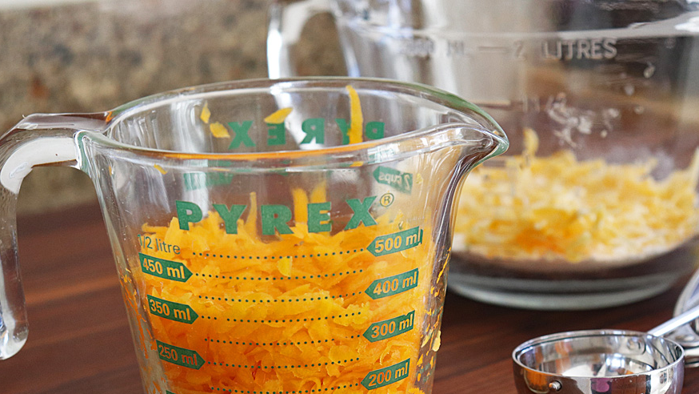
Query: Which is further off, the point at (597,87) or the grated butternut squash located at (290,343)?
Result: point at (597,87)
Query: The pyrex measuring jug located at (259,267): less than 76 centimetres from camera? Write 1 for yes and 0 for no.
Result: 1
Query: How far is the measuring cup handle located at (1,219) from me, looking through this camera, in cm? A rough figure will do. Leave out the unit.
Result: 42
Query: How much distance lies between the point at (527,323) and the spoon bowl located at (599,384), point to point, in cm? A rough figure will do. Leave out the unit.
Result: 12
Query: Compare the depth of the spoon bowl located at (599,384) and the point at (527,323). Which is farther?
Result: point at (527,323)
